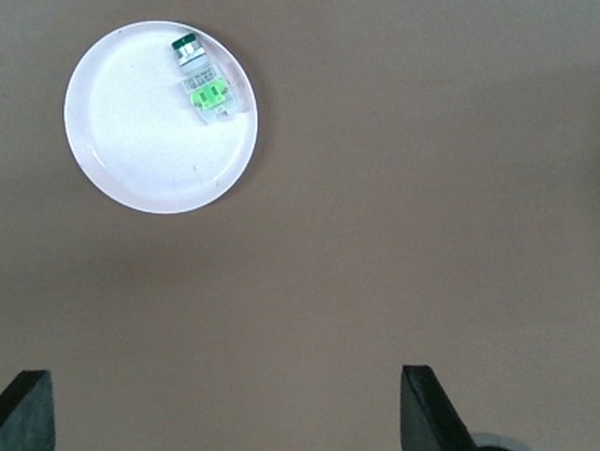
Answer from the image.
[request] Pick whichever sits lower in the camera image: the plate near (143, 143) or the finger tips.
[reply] The finger tips.
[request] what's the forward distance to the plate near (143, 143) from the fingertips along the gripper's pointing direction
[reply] 42.3 cm.
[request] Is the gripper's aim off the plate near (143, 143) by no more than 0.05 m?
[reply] No.
